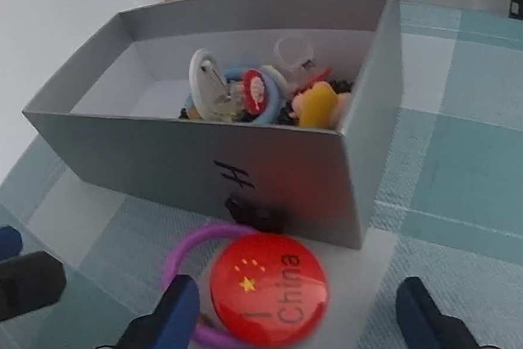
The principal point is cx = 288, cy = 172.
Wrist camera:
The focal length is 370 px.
[request] What are the coordinates, in cm, of the red badge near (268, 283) in a camera-centered frame with axes x right, y down, z forward?
[reply] -1.1, 3.4, 12.2
